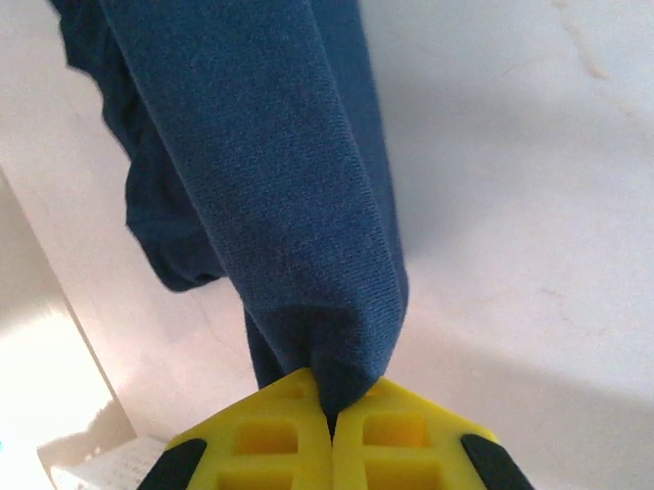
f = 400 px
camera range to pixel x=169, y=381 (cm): 48
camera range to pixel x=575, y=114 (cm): 18
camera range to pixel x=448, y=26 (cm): 20
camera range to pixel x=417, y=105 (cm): 22
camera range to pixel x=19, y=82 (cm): 43
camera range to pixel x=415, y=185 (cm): 23
